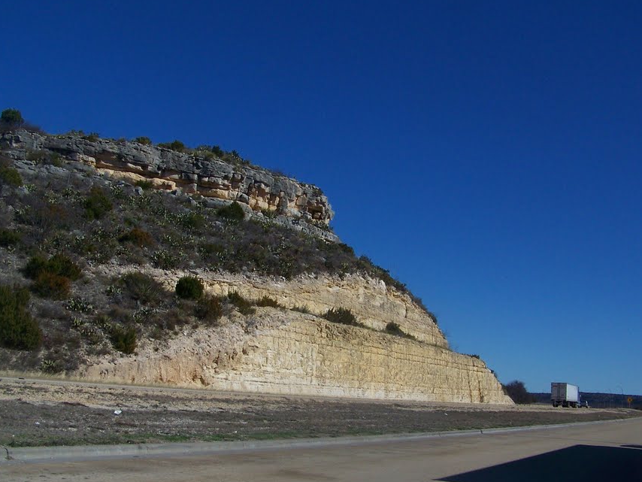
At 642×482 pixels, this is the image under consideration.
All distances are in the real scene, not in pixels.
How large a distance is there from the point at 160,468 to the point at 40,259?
20.6m

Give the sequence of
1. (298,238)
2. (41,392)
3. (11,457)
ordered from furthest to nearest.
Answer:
(298,238) → (41,392) → (11,457)

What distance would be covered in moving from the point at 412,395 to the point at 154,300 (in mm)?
20557

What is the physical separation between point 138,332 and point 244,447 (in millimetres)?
15234

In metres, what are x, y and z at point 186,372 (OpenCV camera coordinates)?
(-6.22, 6.10, 27.81)

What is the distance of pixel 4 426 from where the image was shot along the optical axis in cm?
1184

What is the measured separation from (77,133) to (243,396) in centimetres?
3087

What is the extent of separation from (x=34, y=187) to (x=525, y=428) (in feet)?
97.9

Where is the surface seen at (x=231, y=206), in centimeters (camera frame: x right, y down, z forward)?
(-663, -254, 4461)

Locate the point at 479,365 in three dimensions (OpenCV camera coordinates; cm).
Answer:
(1409, 1100, 5344)

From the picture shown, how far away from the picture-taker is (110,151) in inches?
1746

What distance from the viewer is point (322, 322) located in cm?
3598

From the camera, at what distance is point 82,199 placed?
3581 cm

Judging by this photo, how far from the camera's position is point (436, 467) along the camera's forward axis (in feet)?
40.6

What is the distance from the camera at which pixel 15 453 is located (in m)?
9.63

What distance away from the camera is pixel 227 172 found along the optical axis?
157 ft

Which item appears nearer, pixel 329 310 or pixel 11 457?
pixel 11 457

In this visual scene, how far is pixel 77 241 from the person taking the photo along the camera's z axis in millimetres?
31151

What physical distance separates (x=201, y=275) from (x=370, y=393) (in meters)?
13.1

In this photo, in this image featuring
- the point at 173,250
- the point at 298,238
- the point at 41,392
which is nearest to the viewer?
the point at 41,392

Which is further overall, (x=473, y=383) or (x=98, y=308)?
(x=473, y=383)

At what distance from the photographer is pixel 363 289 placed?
145 ft

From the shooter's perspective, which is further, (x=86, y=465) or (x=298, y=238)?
(x=298, y=238)
